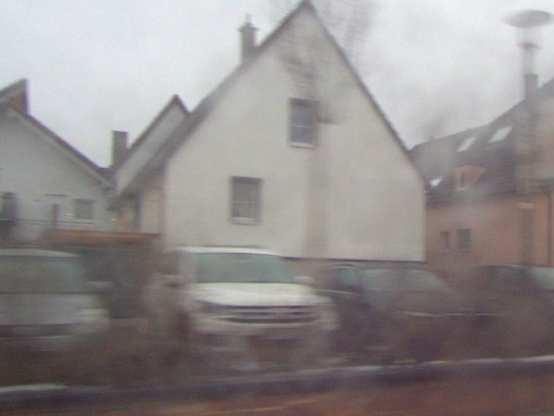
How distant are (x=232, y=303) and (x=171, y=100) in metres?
27.8

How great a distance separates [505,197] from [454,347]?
1018 inches

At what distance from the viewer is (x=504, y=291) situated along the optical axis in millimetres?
6982

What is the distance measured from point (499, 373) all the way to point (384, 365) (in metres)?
1.08

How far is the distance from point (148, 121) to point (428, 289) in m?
28.8

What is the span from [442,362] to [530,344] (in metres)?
1.40

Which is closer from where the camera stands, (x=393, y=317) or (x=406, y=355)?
(x=406, y=355)

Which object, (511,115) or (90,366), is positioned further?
(511,115)

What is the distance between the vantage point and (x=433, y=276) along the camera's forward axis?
6790 millimetres

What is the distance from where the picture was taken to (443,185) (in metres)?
35.9

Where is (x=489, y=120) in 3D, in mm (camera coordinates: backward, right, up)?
(-38294, 11992, 4773)

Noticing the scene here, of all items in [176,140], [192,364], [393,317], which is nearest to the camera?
[192,364]

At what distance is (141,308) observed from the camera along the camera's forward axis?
18.5 feet

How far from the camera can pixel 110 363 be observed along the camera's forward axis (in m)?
5.13

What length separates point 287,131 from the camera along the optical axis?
2144 cm

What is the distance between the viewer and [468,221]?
3284cm

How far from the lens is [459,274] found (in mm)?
7130

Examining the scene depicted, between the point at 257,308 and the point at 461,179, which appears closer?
the point at 257,308

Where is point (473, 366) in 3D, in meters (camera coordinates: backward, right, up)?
(-5.72, 1.69, -1.31)

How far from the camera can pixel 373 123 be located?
22.4m

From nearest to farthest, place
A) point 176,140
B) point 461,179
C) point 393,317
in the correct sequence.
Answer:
point 393,317
point 176,140
point 461,179

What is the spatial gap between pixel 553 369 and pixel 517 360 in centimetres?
36

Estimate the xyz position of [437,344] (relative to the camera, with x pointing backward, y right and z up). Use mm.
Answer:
(-6275, 1494, -1221)
